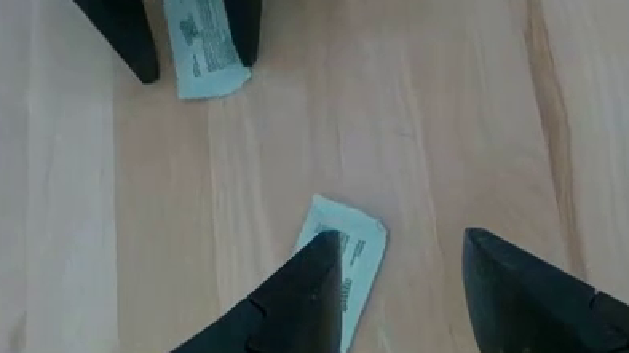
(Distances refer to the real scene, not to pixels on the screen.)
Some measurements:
the spot at (237, 101) to the spot at (208, 165) dist	3.0 centimetres.
the spot at (455, 339) depth estimate	18.9 centimetres.
camera range to the spot at (237, 101)	22.9 centimetres.
distance between the spot at (621, 190) and the spot at (21, 34)	28.5 centimetres.
camera range to the spot at (208, 165)	22.7 centimetres.
